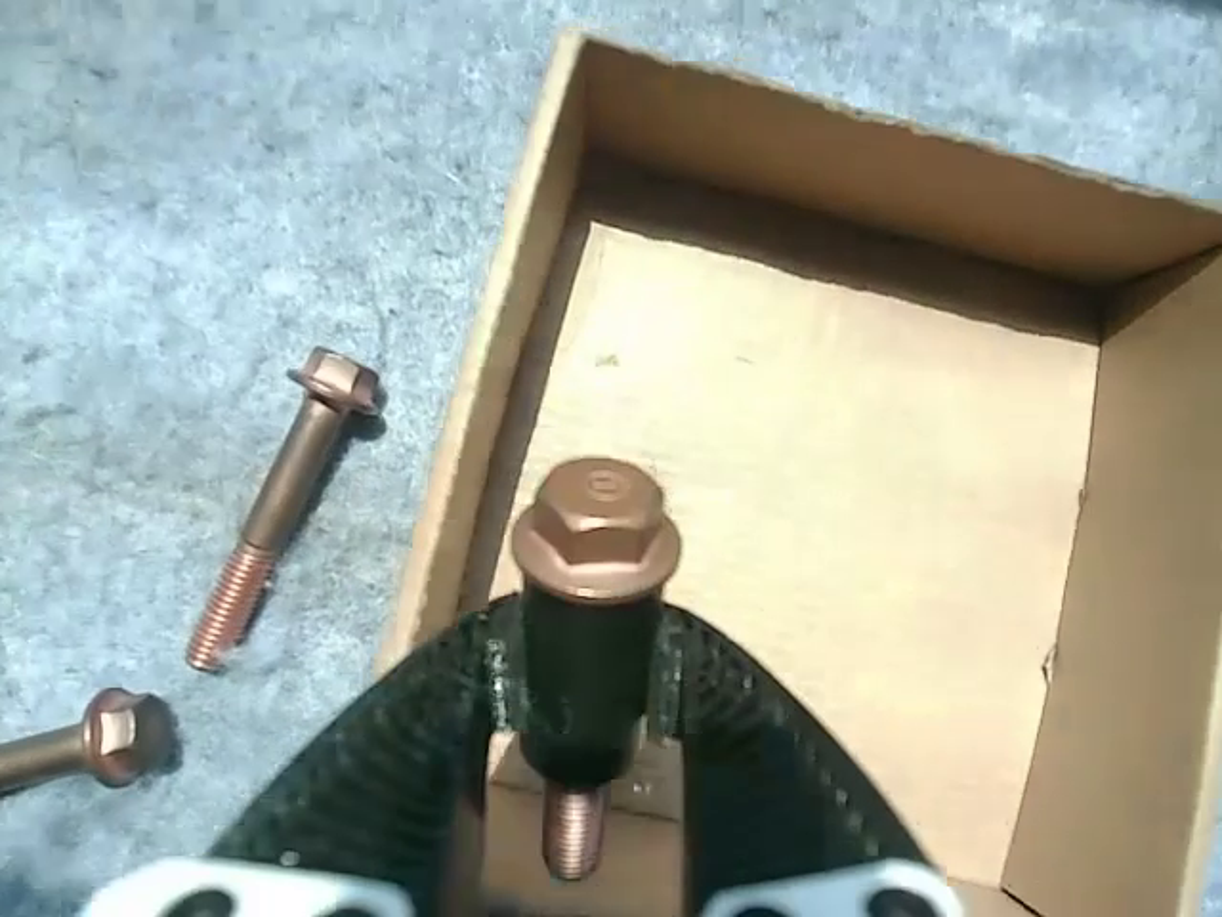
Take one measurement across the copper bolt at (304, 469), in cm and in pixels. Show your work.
Real span ≈ 6.5 cm
Opposite edges: (245, 629), (346, 357)
Span in the image = sqrt((346 - 245)^2 + (629 - 357)^2) = 290 px
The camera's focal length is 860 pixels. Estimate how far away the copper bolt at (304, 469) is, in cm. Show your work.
Depth = focal length * real span / span in the image = 860 * 6.5 / 290 = 19.3 cm
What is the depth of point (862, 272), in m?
0.21
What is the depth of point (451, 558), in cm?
17.2
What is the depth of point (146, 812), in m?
0.19
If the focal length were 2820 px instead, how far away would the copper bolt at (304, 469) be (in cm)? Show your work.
Depth = focal length * real span / span in the image = 2820 * 6.5 / 290 = 63.2 cm
